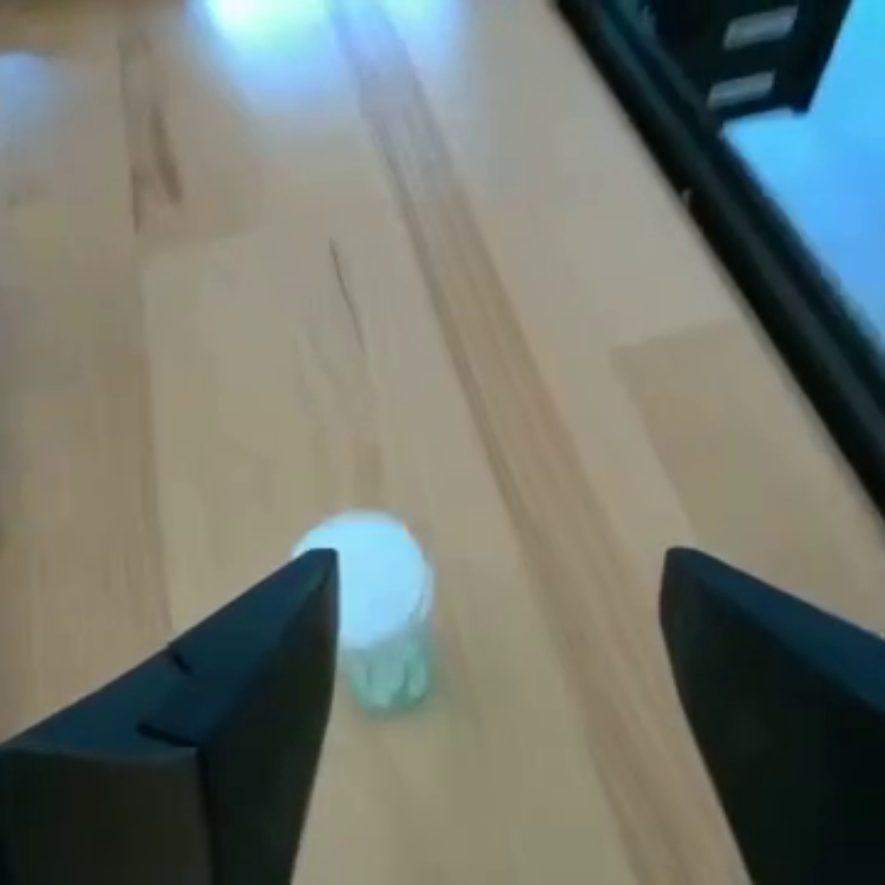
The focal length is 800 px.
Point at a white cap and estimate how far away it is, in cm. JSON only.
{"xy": [384, 566], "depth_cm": 14.9}
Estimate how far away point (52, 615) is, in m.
0.214
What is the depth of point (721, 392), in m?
0.239
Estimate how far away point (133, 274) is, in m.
0.279
